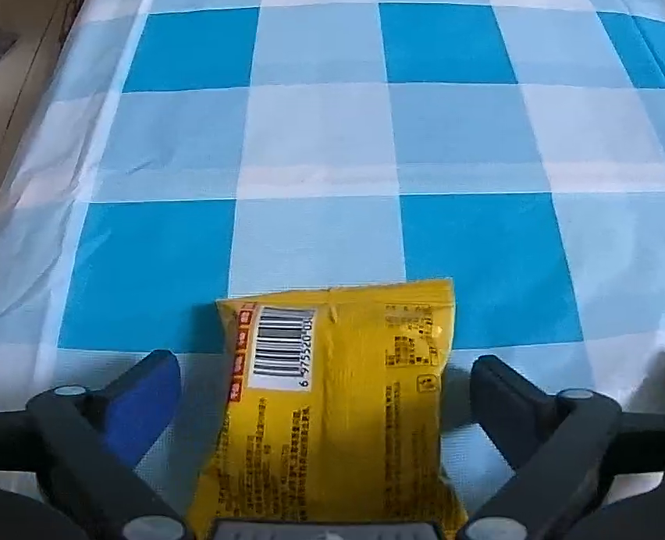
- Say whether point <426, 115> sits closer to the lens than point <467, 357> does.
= Nope.
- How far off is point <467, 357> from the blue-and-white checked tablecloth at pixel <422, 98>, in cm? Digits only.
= 10.4
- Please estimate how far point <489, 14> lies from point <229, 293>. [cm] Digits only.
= 17.3
